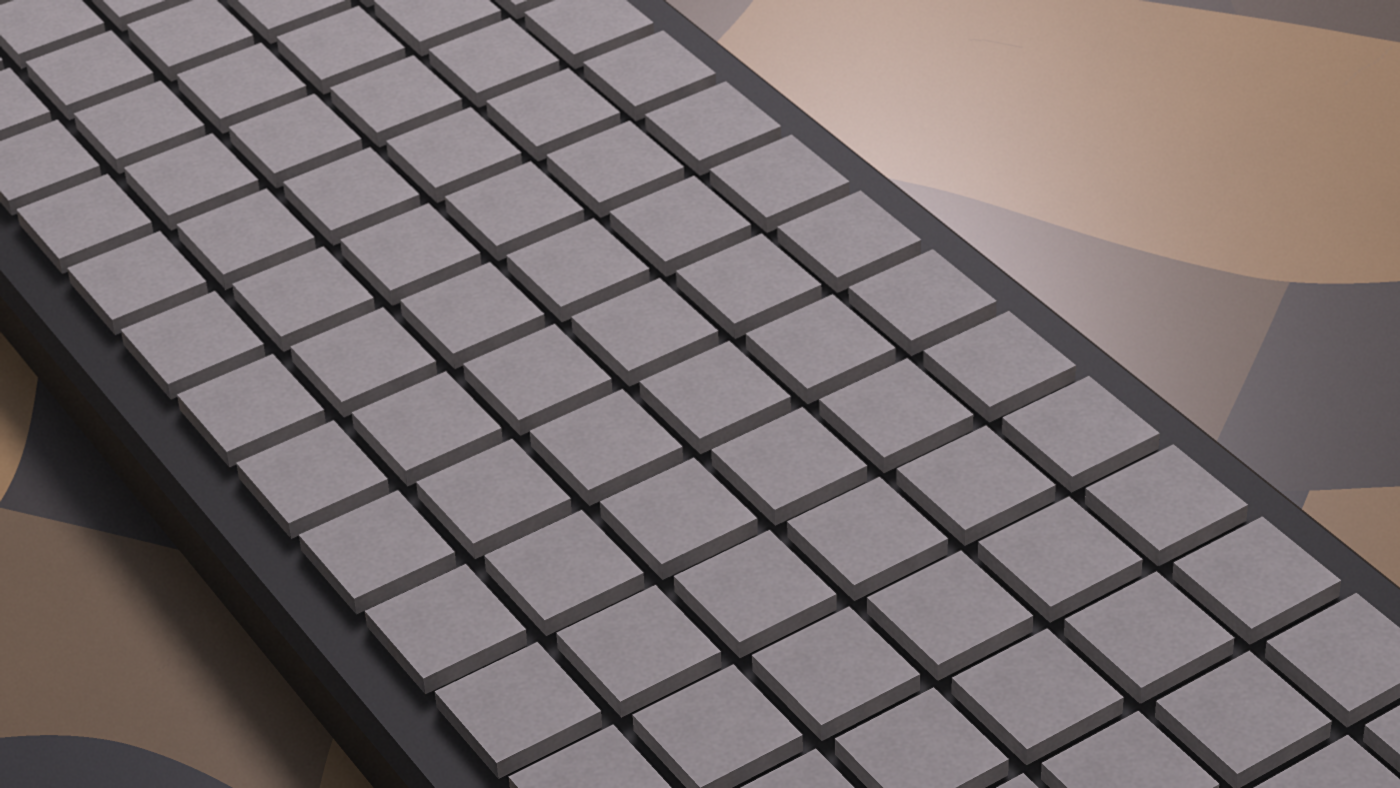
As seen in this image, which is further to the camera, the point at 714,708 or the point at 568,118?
the point at 568,118

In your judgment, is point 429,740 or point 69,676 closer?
point 429,740

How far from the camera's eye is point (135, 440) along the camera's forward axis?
474 mm

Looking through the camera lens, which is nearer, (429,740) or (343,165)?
(429,740)

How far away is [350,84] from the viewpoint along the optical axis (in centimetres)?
53.6

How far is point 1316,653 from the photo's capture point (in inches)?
16.76

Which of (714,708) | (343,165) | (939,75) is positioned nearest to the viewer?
(714,708)

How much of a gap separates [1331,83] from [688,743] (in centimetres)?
20.3

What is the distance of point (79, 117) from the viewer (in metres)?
0.532

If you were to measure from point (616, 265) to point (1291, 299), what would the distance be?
0.108 meters

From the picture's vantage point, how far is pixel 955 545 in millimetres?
449

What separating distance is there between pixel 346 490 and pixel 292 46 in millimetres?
116

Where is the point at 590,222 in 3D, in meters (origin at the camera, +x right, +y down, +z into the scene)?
(-0.017, -0.027, 0.504)

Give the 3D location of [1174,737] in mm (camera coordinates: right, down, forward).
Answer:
(62, 45, 419)

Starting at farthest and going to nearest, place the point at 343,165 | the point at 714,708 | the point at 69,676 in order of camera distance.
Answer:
1. the point at 343,165
2. the point at 69,676
3. the point at 714,708

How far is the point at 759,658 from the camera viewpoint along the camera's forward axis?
1.406 feet

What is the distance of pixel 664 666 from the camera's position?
0.428m

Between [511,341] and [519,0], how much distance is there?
9.1 cm

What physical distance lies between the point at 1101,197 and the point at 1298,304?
0.041 metres

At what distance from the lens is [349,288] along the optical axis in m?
0.494

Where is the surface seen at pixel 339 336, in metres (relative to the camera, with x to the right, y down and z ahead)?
(-0.054, -0.009, 0.485)

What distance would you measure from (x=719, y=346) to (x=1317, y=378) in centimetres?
9.4

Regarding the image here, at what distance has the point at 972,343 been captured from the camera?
18.82 inches
